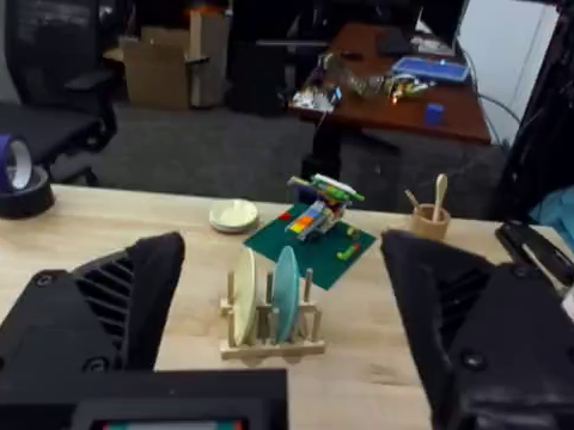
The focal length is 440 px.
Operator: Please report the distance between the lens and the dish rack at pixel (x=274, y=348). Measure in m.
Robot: Roughly 0.53 metres
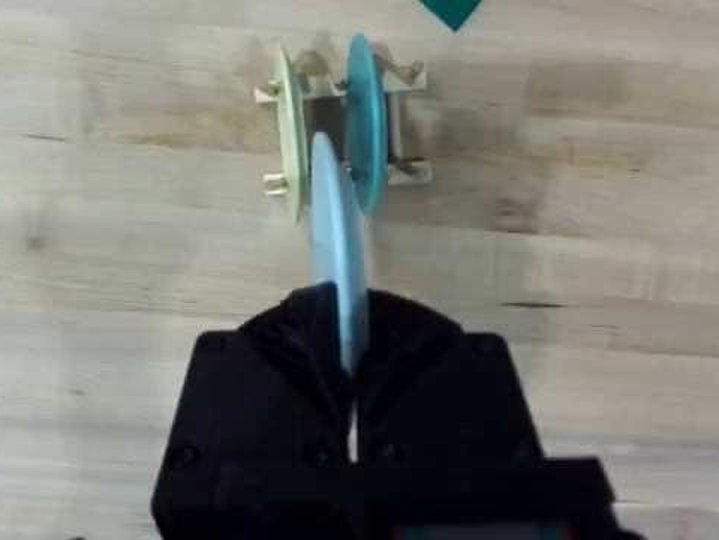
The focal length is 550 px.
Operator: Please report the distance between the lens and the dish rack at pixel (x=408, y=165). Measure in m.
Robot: Roughly 0.41 metres
